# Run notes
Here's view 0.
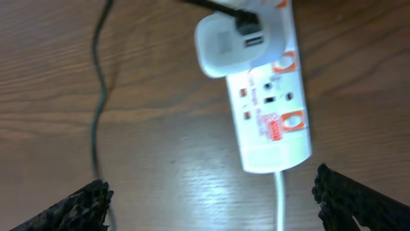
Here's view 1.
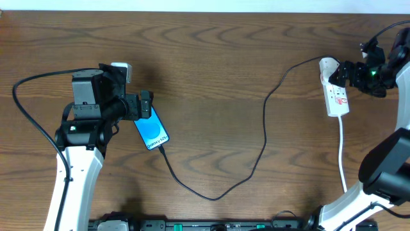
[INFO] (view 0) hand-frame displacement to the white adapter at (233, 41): 2 centimetres to the right, 6 centimetres up, 9 centimetres forward
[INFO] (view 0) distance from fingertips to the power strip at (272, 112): 12 centimetres
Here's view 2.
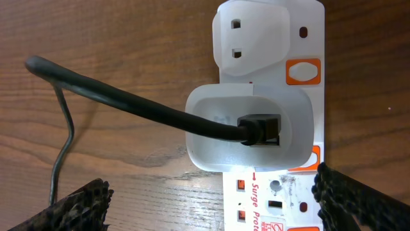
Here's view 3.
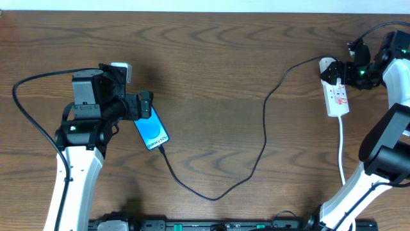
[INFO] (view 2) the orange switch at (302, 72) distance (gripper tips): 9 centimetres
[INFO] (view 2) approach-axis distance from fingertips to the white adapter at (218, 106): 3 centimetres
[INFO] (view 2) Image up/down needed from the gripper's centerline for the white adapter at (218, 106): up
